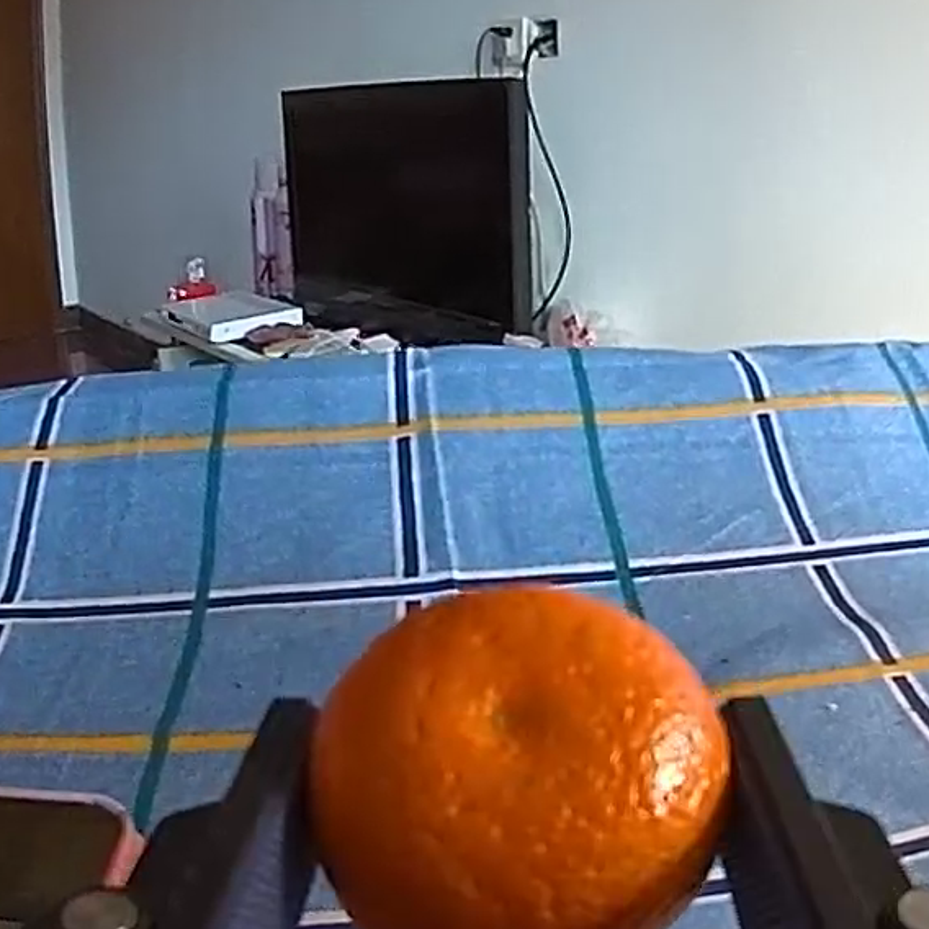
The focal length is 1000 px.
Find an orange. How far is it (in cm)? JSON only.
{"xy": [522, 764], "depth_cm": 9.3}
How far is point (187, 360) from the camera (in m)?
2.264
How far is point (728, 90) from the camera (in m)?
1.415
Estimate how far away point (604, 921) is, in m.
0.089
